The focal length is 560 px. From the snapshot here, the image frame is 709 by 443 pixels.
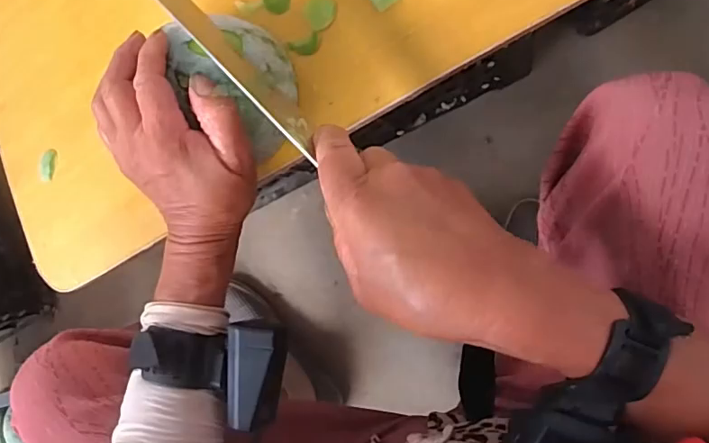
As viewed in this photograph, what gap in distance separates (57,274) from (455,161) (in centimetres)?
46.9

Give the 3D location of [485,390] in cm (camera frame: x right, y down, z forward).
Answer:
(11.0, 14.3, 44.4)

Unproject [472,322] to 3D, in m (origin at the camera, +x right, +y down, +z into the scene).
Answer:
(0.052, 0.045, 0.239)

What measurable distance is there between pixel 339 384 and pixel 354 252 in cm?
49.8

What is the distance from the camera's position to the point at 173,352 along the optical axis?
0.316 metres

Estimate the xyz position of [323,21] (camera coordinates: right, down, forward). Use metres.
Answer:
(-0.022, -0.147, 0.388)

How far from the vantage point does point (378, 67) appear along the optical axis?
38.2 centimetres

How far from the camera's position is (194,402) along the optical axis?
1.058ft

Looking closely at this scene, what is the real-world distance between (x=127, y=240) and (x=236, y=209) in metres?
0.155

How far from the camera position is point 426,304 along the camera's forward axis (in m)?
0.247

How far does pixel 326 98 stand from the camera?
39.1 centimetres

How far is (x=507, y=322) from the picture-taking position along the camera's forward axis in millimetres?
236

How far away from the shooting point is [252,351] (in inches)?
12.68

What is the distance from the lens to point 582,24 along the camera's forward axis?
612 millimetres

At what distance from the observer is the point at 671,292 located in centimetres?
30.1

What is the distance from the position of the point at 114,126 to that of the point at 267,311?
44.4cm
